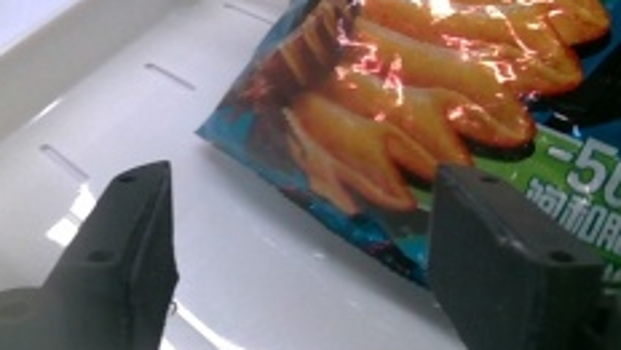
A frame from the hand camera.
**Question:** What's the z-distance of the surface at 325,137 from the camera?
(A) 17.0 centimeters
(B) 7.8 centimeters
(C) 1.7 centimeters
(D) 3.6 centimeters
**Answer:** (A) 17.0 centimeters

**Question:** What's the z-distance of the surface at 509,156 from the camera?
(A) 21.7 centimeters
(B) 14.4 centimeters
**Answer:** (B) 14.4 centimeters

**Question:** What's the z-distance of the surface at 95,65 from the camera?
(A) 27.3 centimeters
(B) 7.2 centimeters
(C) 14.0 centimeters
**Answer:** (A) 27.3 centimeters

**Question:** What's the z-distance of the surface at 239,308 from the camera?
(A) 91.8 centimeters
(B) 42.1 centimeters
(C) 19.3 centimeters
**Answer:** (C) 19.3 centimeters

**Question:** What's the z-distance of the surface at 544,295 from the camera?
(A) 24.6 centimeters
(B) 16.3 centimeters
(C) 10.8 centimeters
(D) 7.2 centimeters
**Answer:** (D) 7.2 centimeters

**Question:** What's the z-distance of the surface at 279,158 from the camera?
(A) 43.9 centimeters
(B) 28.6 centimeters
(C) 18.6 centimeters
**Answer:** (C) 18.6 centimeters

